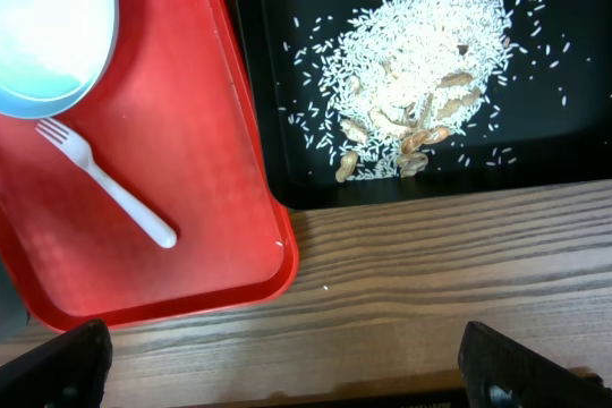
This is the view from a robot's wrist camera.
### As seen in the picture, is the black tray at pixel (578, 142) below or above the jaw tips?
Above.

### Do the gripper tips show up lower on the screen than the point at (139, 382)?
No.

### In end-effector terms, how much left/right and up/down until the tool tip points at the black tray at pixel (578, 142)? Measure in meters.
0.212 m to the right, 0.002 m up.

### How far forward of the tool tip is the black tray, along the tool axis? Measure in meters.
0.189 m.

